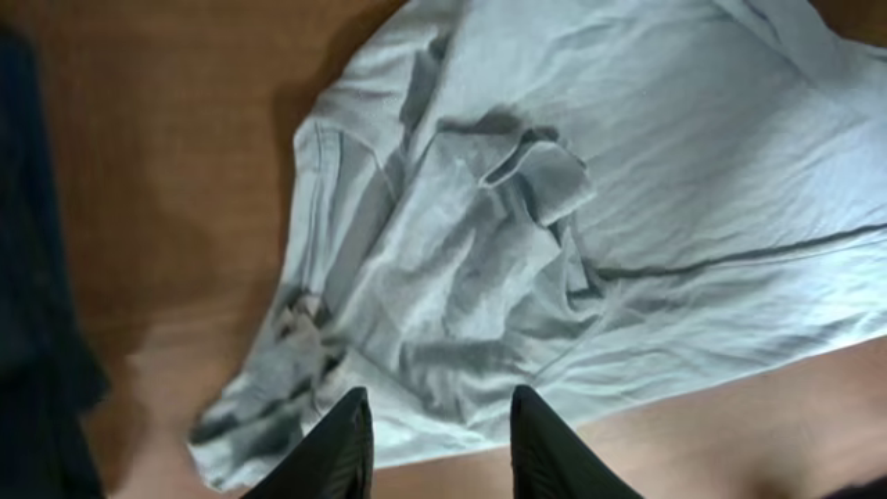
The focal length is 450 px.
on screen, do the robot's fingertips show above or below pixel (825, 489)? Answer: Above
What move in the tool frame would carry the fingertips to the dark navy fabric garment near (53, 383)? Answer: 13.8 cm to the left, 3.9 cm down, 5.0 cm forward
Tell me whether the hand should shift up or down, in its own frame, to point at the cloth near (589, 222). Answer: Down
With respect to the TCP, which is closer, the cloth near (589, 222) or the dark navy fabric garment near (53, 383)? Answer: The dark navy fabric garment
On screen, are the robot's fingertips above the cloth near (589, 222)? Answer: No
